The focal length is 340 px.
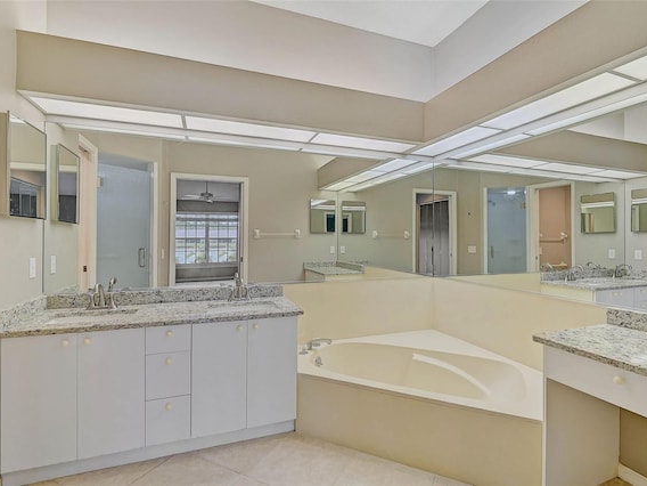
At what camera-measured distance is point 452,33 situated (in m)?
3.08

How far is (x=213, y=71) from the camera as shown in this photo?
2.33 m

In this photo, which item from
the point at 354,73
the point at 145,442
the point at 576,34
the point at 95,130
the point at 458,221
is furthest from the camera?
the point at 458,221

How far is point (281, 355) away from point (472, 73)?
260 cm

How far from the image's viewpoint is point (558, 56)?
181 cm

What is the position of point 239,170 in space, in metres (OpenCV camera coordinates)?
(-0.70, -0.61, 2.93)

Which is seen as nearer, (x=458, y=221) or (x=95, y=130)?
(x=95, y=130)

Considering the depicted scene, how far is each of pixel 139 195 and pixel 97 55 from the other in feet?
3.14

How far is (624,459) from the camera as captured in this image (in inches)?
69.7

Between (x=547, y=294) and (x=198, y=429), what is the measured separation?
2503 millimetres

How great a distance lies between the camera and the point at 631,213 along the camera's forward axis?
6.09 ft

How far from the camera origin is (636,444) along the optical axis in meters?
1.73

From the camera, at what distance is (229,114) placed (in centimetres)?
236

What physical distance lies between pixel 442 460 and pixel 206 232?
229 cm

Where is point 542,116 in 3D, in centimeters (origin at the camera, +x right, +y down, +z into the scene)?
(146, -84, 220)

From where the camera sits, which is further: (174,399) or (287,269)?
(287,269)

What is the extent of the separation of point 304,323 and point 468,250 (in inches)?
71.4

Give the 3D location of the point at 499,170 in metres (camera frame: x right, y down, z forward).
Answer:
(1.60, -0.66, 3.02)

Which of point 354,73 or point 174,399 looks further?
point 354,73

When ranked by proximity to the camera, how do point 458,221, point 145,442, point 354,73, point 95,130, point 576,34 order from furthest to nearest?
point 458,221
point 354,73
point 95,130
point 145,442
point 576,34

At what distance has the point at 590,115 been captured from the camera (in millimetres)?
2030

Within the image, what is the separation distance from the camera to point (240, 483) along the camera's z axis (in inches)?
75.4

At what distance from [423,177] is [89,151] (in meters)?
2.90
